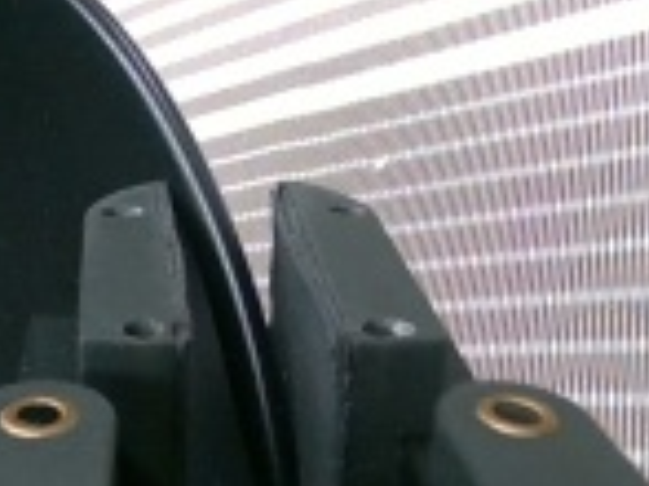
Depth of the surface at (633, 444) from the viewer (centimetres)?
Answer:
22.3 centimetres, roughly.
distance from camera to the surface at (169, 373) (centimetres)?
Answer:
Depth: 7.3 centimetres.
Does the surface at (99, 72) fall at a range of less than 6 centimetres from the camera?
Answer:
No.
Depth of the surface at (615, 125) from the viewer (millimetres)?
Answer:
It's roughly 262 millimetres from the lens.
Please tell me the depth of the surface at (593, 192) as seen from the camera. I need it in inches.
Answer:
Its depth is about 10.1 inches.
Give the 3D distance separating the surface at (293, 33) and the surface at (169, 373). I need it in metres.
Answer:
approx 0.298 metres
